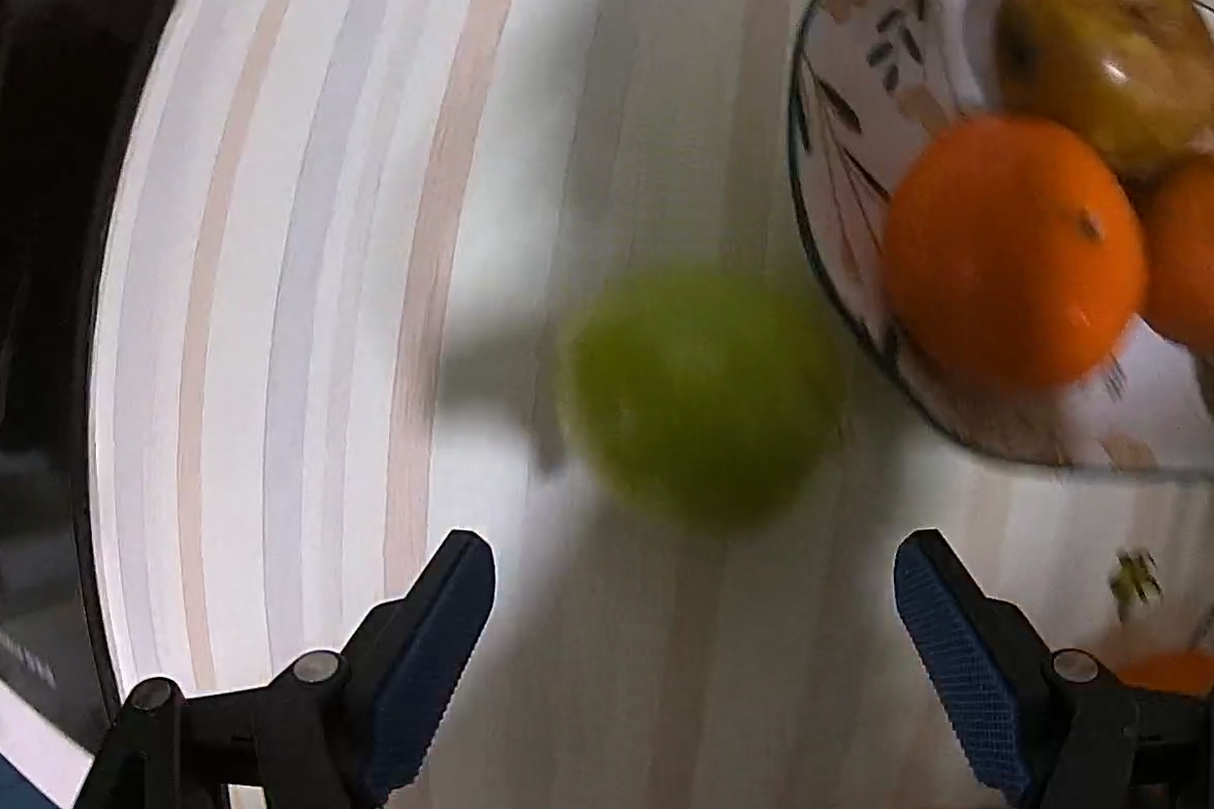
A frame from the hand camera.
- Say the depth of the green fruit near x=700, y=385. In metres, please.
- Its depth is about 0.111m.
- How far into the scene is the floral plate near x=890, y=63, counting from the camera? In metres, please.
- That's 0.150m.
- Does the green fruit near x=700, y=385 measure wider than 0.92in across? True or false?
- True.
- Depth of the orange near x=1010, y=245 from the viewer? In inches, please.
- The depth is 4.2in.
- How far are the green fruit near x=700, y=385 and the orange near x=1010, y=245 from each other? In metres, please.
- That's roughly 0.064m.
